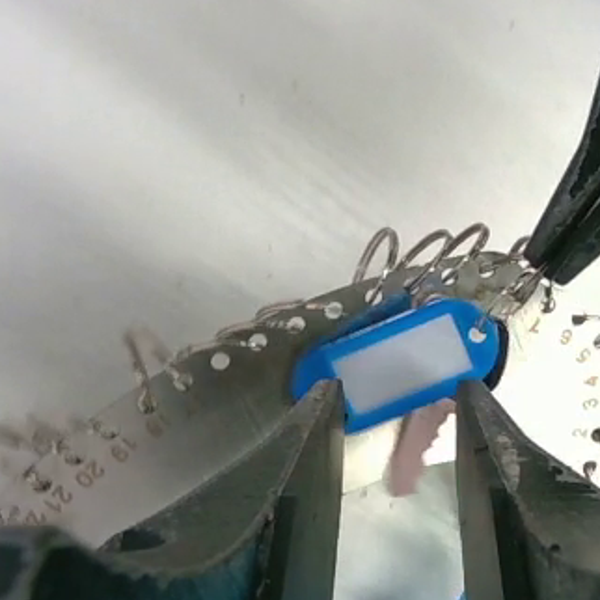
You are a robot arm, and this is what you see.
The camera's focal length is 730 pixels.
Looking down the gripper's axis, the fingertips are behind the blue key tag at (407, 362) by 1.4 cm.
